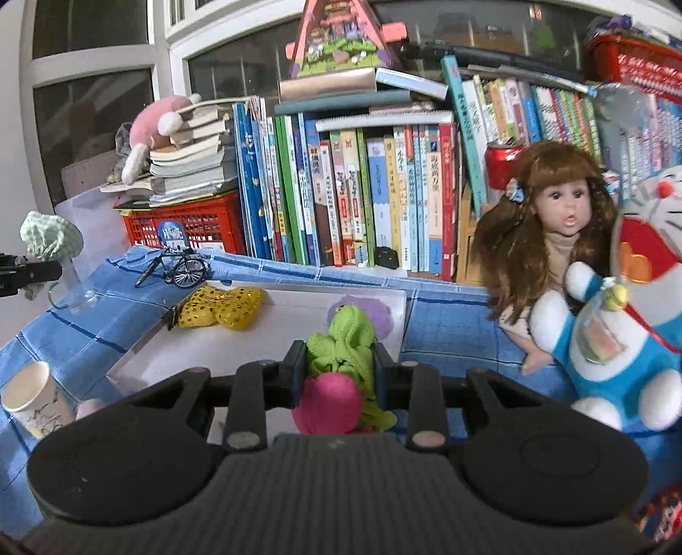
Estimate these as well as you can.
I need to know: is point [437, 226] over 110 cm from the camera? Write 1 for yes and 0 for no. 0
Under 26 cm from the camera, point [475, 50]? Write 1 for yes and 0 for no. 0
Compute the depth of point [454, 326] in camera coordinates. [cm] Somewhere near 35.3 cm.
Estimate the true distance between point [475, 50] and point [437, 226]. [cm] That's roughly 27.9 cm.
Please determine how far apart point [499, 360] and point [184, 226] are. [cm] Straight line: 57.7 cm.
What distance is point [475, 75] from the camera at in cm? About 35.6 cm from the camera.
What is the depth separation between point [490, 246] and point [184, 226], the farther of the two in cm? Looks like 22.9 cm.
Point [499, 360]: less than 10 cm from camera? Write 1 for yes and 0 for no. 0
